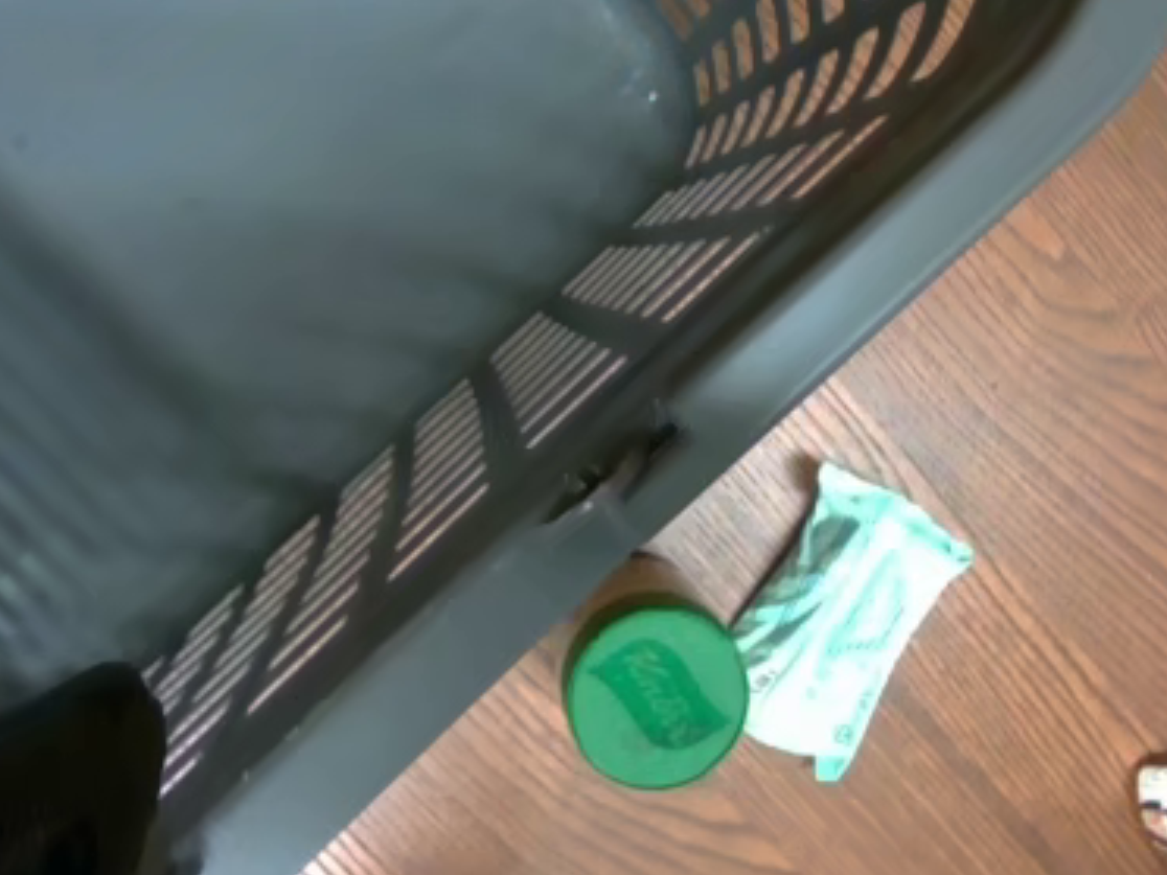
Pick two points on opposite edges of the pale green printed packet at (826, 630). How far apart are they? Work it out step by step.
True size ≈ 12.2 cm
Edge pixels: (759, 742), (905, 501)
Apparent size = √((905 − 759)² + (742 − 501)²) = 282 px
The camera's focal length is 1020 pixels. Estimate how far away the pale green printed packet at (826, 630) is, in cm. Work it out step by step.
Depth = focal length × true size / apparent size = 1020 × 12.2 / 282 = 44.1 cm
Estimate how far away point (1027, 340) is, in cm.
47.3
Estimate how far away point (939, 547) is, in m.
0.45
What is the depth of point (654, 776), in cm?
36.1
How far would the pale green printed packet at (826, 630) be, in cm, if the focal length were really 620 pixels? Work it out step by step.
Depth = focal length × true size / apparent size = 620 × 12.2 / 282 = 26.8 cm
